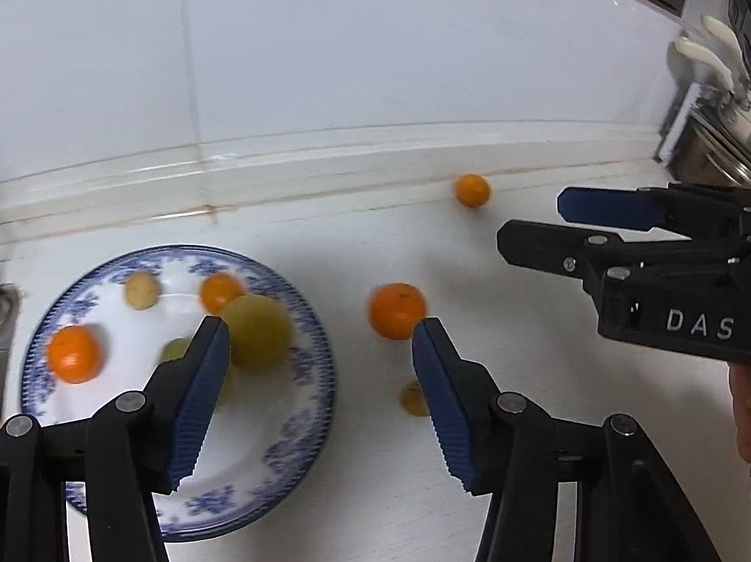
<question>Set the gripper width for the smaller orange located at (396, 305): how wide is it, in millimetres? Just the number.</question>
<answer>40</answer>
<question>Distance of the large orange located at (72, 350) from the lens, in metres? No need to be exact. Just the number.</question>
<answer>0.21</answer>
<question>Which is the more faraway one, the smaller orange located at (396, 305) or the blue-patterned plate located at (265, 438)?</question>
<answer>smaller orange</answer>
